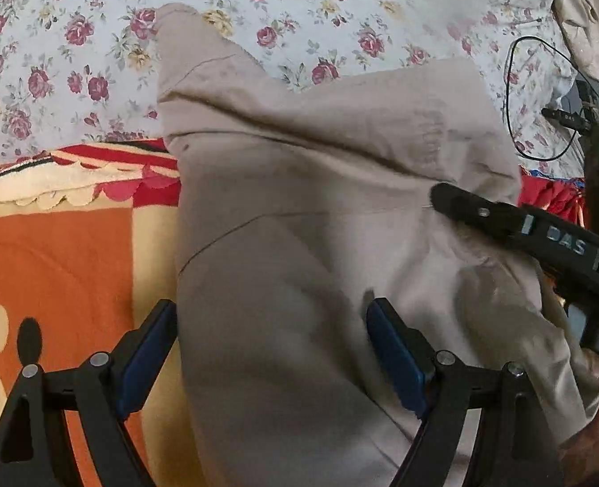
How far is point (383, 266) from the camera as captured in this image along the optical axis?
0.132 meters

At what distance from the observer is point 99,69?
5.35 inches

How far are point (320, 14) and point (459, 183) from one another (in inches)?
6.91

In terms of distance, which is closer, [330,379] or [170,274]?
[330,379]

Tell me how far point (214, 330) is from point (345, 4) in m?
0.267

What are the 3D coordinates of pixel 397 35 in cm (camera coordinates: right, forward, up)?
(10.1, 19.6, 19.7)

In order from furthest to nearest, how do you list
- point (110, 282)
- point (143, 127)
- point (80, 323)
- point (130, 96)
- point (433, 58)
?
point (433, 58) → point (143, 127) → point (130, 96) → point (110, 282) → point (80, 323)

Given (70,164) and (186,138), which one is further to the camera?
(70,164)

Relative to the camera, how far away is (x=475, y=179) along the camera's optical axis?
162mm

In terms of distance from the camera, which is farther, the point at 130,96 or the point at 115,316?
the point at 130,96

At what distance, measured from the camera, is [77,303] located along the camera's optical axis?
12.4 centimetres

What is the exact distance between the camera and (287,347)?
0.096 meters

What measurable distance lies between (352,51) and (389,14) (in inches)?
2.74

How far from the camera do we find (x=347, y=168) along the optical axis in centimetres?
14.6

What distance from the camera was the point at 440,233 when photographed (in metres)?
0.149

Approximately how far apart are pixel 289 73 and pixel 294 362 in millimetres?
204

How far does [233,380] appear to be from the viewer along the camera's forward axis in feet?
0.290

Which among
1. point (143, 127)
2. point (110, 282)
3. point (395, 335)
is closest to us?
point (395, 335)

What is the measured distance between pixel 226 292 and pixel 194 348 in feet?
0.088

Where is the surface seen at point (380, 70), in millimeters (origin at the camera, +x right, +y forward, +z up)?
(79, 208, 157)

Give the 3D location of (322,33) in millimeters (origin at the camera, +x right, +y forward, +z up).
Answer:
(24, 179, 174)

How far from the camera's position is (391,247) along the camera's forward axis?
13.8 centimetres

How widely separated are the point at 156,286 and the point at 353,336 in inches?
4.56
